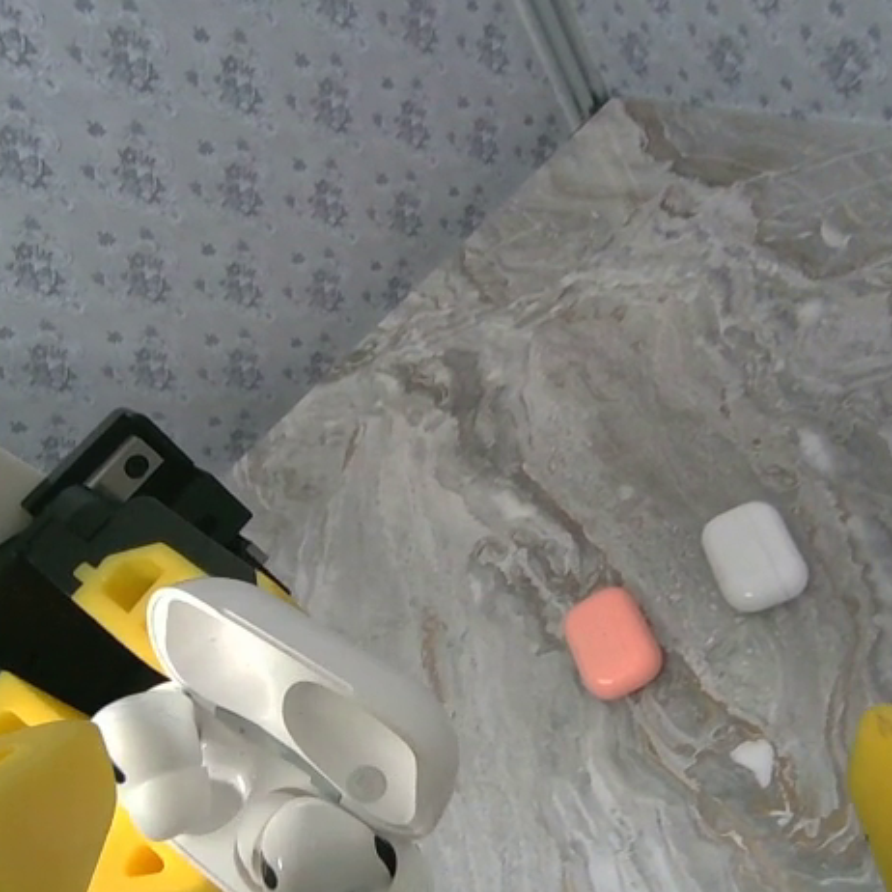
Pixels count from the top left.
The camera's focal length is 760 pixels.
Q1. If the small white case near [759, 568] were pushed a little toward the right edge of the frame, would it get farther from the centre?
A1. Yes.

Q2. Imagine arms parked at each side of the frame. Which arm, left or right, would need to stretch more to reach the small white case near [759, 568]?
A2. Left.

Q3. Suppose the picture is rotated 360 degrees. Which side of the gripper would the white earbud near [149, 728] then be on, left or right?
A3. Left.

